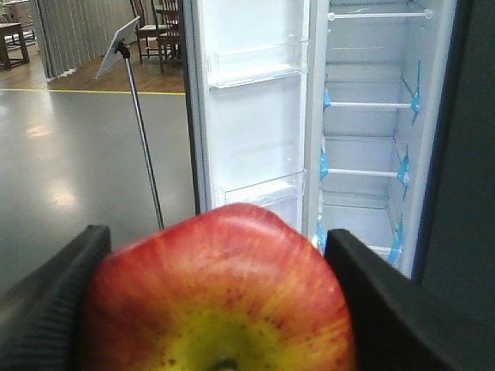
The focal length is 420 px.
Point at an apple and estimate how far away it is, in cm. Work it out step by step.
Pixel: (225, 290)
Opposite edges: (89, 287), (339, 287)
Apparent size = 339 - 89 = 250 px
True size: about 5.5 cm
Depth = focal length * true size / apparent size = 420 * 5.5 / 250 = 9.2 cm
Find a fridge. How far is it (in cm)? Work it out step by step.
Pixel: (319, 56)
Opposite edges: (191, 117), (438, 117)
Apparent size = 438 - 191 = 247 px
True size: about 73.6 cm
Depth = focal length * true size / apparent size = 420 * 73.6 / 247 = 125.1 cm
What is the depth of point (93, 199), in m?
2.732
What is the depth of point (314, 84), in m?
1.236
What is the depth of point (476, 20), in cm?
107.1
